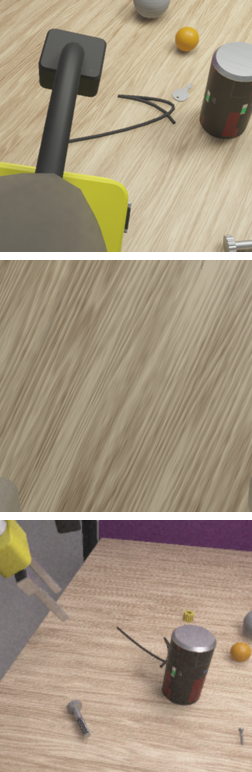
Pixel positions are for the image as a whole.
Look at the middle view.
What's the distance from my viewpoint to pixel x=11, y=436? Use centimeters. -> 25.9 cm, roughly.
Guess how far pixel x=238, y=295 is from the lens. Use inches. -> I'd estimate 9.3 in.
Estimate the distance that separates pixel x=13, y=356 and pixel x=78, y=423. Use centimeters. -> About 5.2 cm, straight-line.
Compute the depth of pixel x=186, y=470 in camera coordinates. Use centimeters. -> Somewhere near 23.5 cm.
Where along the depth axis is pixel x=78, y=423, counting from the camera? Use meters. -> 0.250 m.
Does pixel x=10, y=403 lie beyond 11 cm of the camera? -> Yes
